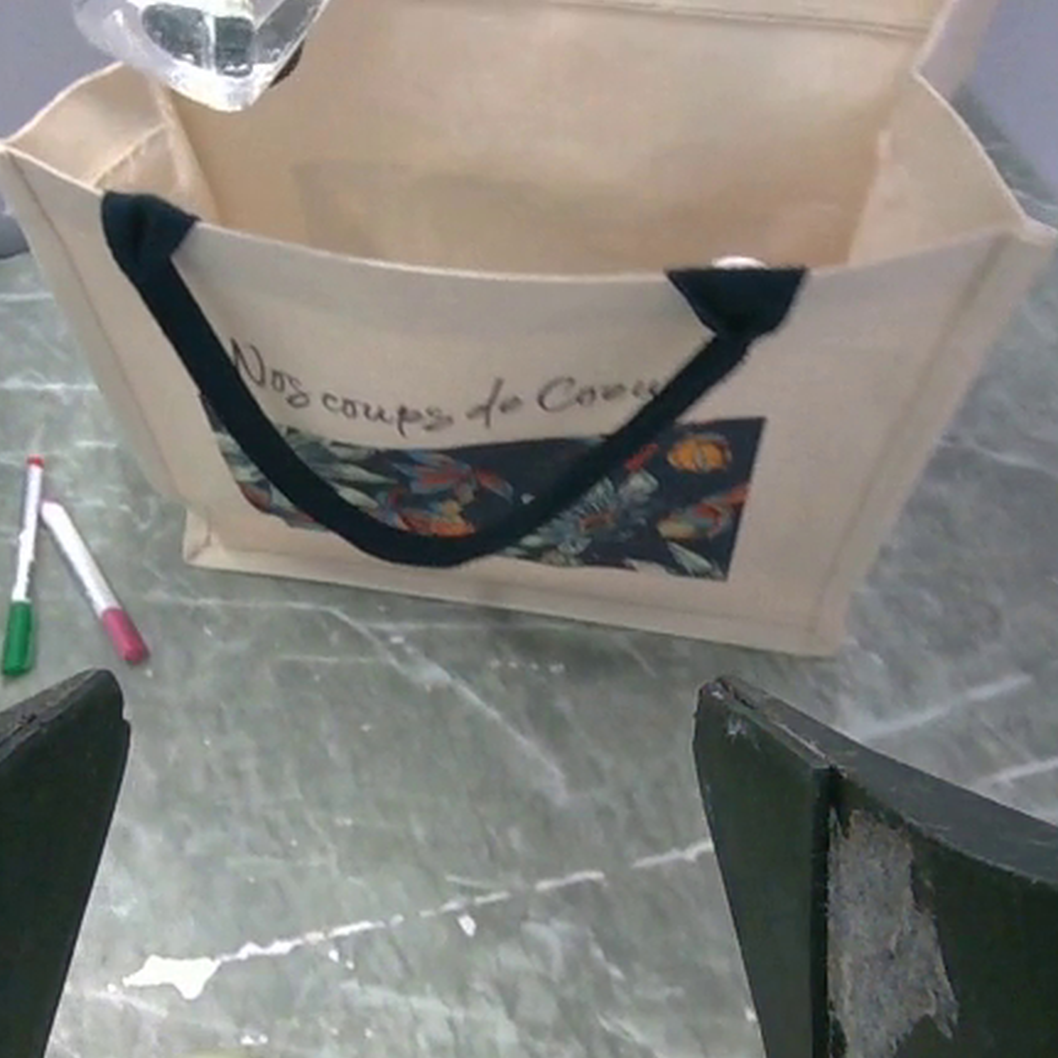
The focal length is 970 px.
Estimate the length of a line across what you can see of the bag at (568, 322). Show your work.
Real span ~ 33.2 cm
Opposite edges: (72, 322), (1005, 322)
Span in pixels = 1005 - 72 = 933 px
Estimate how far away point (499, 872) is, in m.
0.43
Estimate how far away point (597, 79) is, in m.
0.39
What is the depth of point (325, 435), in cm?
37.8
